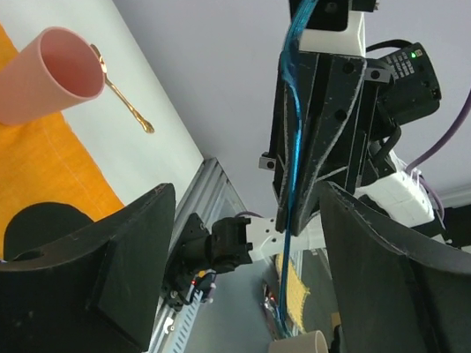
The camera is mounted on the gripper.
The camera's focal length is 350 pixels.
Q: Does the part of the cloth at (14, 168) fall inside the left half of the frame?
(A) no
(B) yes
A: B
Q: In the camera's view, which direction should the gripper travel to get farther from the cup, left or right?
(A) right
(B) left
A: A
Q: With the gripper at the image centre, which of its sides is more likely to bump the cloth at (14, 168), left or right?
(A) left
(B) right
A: A
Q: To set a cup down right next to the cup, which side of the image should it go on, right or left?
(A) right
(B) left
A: B
